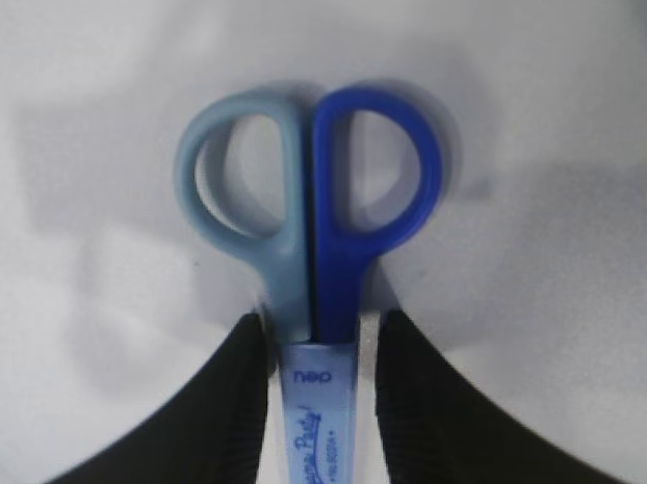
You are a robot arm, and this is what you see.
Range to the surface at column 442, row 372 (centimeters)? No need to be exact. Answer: Around 9 cm.
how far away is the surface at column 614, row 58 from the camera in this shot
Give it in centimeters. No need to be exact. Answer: Its depth is about 9 cm.
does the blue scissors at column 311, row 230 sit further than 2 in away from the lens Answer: yes
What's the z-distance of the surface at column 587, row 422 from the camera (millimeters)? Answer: It's 127 mm away.
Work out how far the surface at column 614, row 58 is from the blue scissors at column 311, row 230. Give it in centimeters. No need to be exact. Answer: It's about 7 cm.
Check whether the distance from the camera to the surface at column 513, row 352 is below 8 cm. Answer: no
